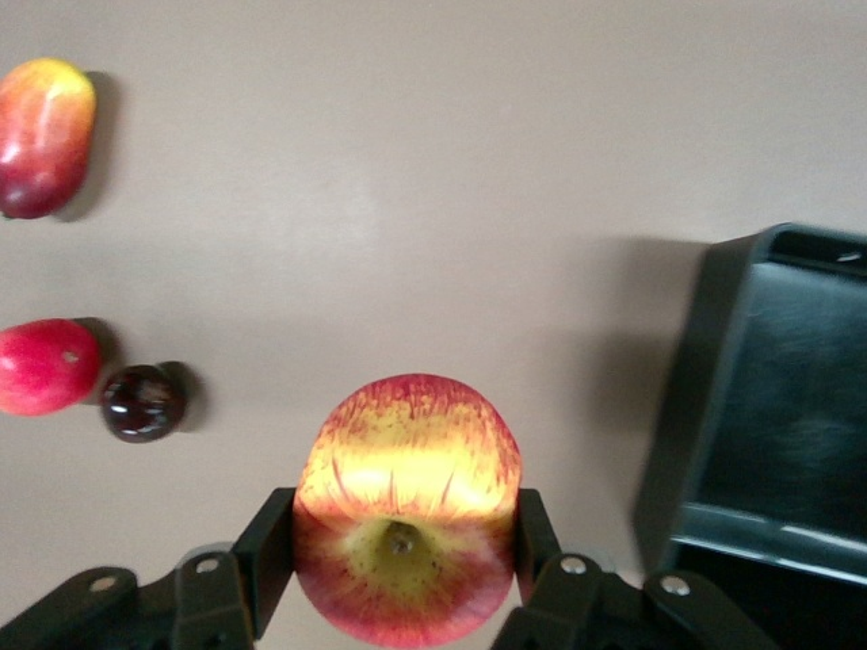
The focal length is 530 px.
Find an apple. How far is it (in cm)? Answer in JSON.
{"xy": [408, 475], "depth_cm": 12.8}
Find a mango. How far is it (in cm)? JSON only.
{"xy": [45, 118], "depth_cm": 36.3}
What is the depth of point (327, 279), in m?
0.402
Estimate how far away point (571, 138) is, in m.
0.363
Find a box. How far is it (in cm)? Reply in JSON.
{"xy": [787, 381], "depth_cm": 36.6}
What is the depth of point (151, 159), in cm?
40.5
